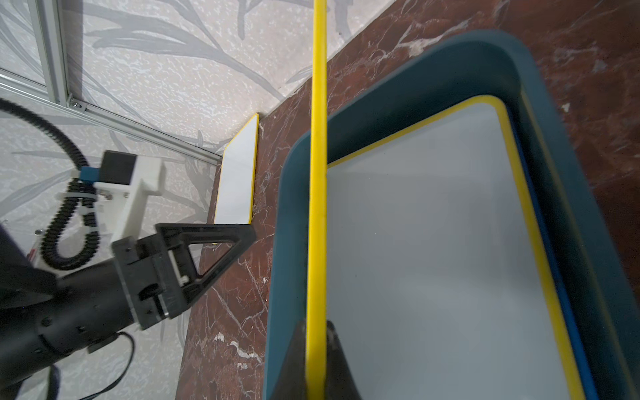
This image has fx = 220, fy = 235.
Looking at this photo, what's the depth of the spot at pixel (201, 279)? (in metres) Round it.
Looks like 0.18 metres.

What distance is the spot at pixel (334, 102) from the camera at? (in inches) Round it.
About 15 inches.

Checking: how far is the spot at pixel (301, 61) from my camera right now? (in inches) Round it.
Close to 18 inches.

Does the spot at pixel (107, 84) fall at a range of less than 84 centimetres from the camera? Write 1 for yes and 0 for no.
1

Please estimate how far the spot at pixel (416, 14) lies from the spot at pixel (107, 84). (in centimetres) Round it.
The distance is about 68 centimetres.

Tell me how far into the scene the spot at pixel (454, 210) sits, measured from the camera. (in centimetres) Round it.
About 18 centimetres.

